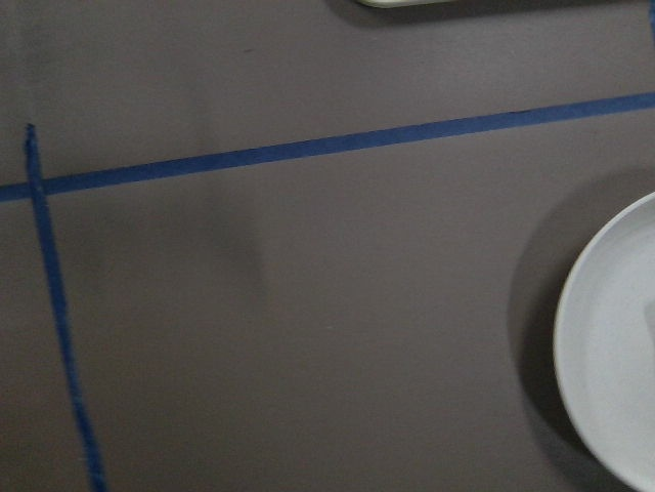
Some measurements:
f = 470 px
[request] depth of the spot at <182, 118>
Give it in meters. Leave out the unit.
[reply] 0.299
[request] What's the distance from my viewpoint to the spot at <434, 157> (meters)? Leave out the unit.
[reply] 0.300
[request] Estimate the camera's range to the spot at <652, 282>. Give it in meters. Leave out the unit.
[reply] 0.296
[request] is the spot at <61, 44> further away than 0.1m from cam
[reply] Yep
